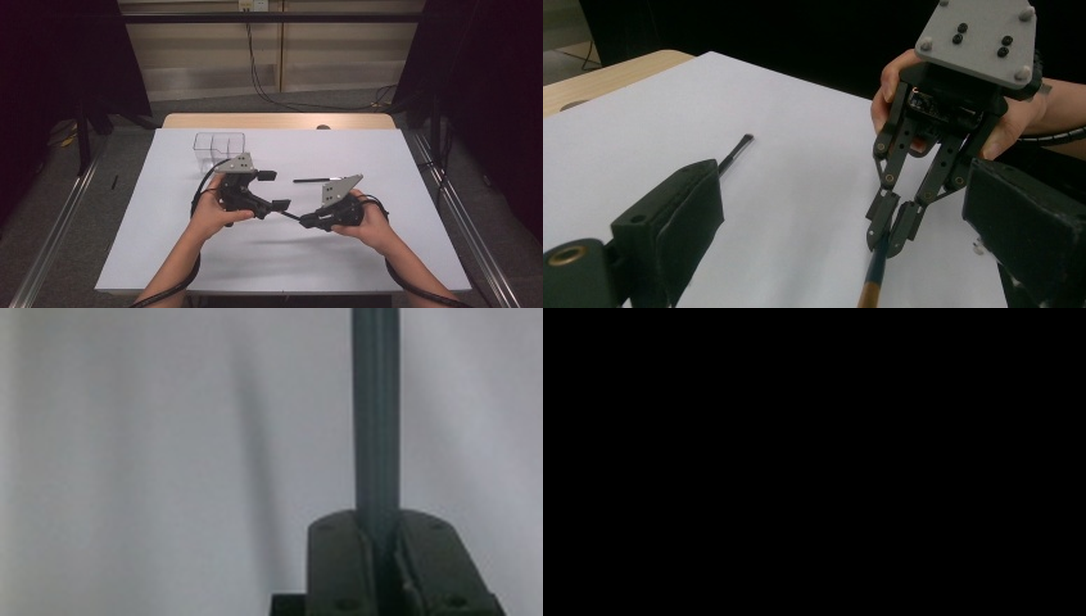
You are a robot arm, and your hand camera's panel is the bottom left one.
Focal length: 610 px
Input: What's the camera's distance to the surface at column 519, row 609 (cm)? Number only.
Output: 16.1
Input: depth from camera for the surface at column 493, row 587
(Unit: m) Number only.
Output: 0.166
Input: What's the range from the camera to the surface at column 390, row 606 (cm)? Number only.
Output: 8.7
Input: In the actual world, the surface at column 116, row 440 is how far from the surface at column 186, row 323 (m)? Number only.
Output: 0.058
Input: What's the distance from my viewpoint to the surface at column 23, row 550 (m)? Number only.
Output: 0.187
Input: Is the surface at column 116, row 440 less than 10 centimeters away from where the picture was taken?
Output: no
